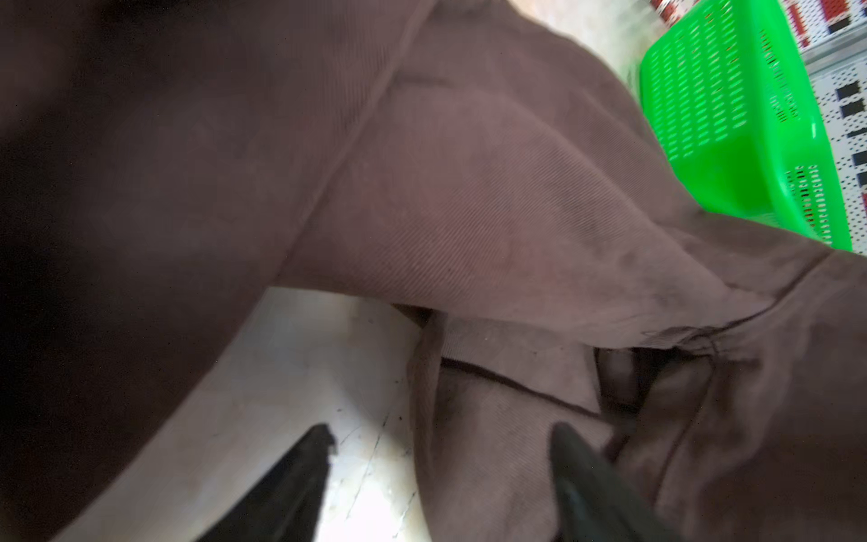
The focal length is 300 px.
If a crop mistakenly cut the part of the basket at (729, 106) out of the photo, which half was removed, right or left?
right
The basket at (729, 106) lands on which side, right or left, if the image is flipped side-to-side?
left
